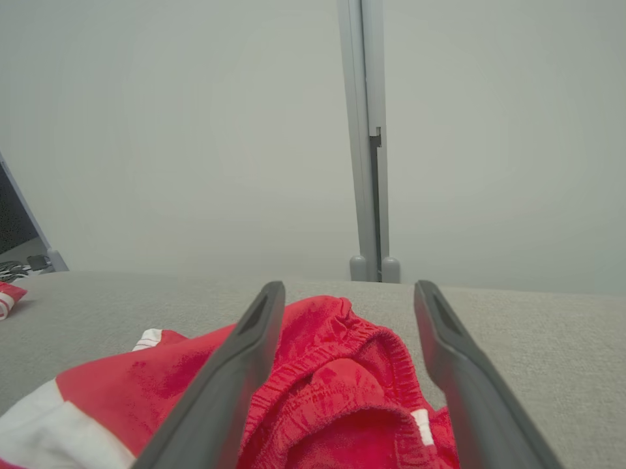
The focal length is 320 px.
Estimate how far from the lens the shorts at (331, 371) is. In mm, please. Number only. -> 166
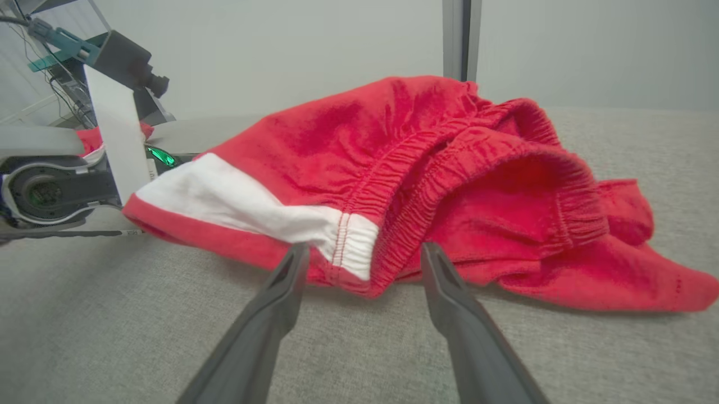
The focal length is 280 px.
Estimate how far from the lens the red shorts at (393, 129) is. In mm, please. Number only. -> 133
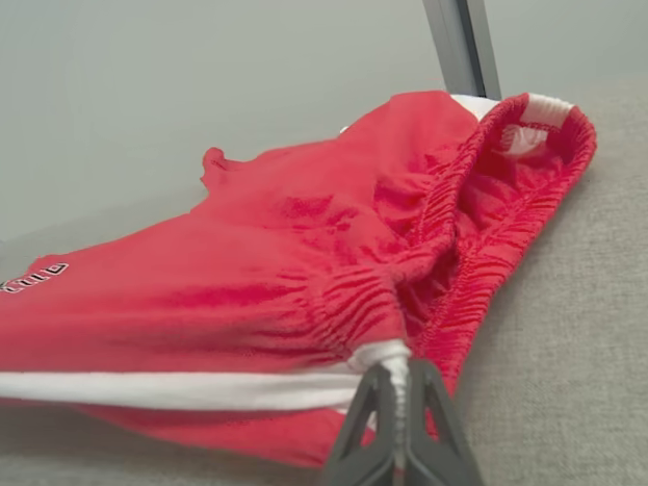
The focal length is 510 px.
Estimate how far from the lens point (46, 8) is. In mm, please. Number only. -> 798
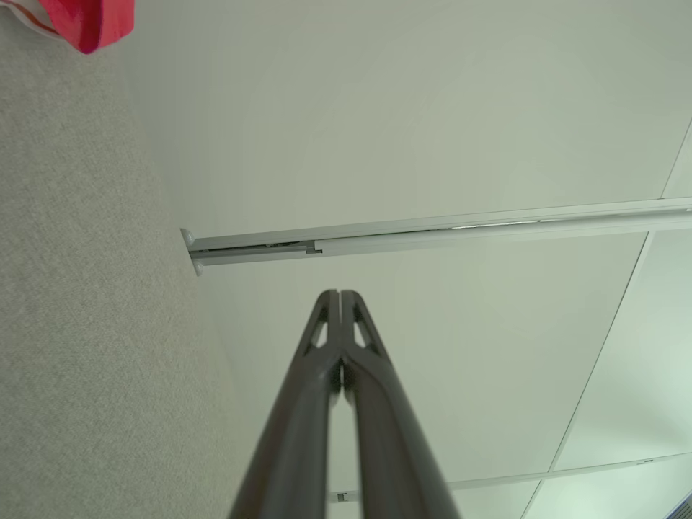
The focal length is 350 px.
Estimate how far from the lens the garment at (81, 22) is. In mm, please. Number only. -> 187
